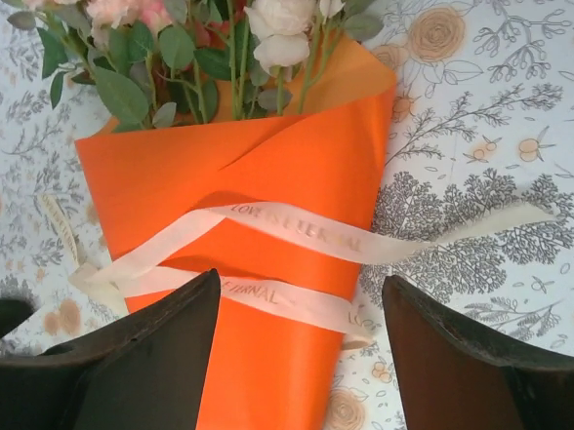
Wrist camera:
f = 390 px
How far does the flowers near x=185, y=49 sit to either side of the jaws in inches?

3.9 in to the left

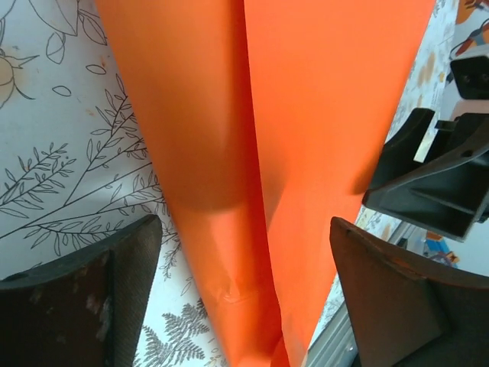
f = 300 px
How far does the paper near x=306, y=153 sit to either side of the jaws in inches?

1.3 in to the right

